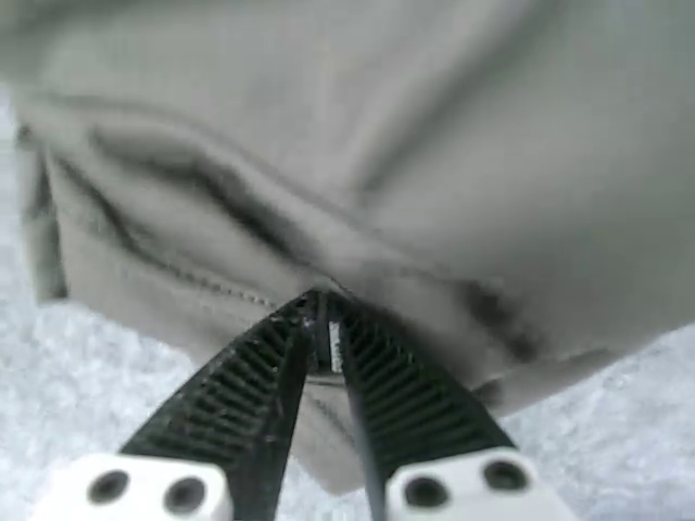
The distance from the camera to the olive fabric seen at column 434, row 163 is 110 mm.
Of point column 58, row 282 and point column 352, row 129, the camera is farther from point column 58, row 282.
A straight line from the olive fabric seen at column 434, row 163 to point column 133, row 460 would be 81 mm long.
In the comparison between point column 101, row 51 and point column 133, row 460, the closer to the camera is point column 133, row 460.
Taking depth into account, point column 153, row 26 and point column 336, row 194 are 53 mm apart.
The image puts point column 153, row 26 at a depth of 104 mm.
Point column 621, row 58 and point column 352, row 129 sit about 55 mm from each other.
In this image, the depth of point column 621, row 58 is roughly 97 mm.
